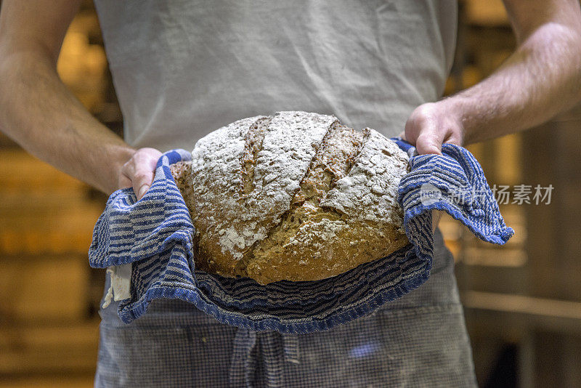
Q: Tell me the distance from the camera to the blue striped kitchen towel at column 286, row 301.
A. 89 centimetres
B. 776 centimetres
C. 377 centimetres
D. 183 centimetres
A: A
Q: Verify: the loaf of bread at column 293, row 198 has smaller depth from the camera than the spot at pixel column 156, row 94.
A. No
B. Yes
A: B
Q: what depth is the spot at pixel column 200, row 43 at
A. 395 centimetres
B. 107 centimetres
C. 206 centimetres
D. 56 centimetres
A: B
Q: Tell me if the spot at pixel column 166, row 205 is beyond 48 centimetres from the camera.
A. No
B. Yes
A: B
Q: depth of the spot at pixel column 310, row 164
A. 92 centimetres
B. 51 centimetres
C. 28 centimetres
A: A
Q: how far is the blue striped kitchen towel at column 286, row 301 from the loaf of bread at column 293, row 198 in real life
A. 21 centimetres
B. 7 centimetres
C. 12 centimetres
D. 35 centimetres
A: C
